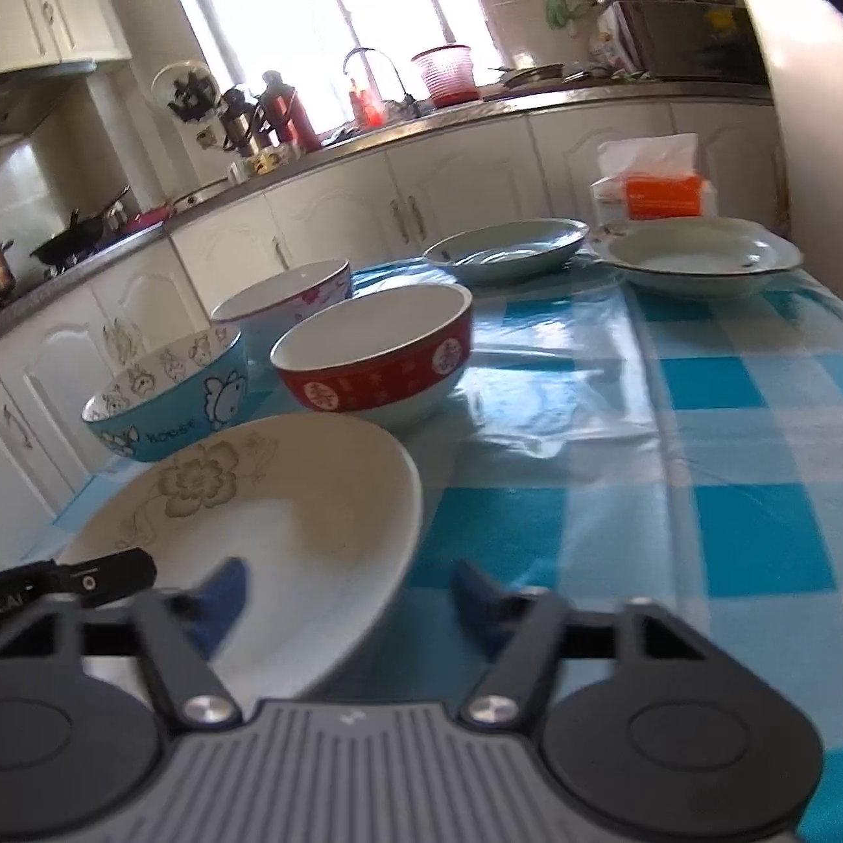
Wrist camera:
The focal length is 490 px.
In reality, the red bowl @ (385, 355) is 9.3 centimetres wide.
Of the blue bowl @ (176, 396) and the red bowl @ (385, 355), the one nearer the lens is the red bowl.
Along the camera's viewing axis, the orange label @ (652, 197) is 35.8 centimetres out.
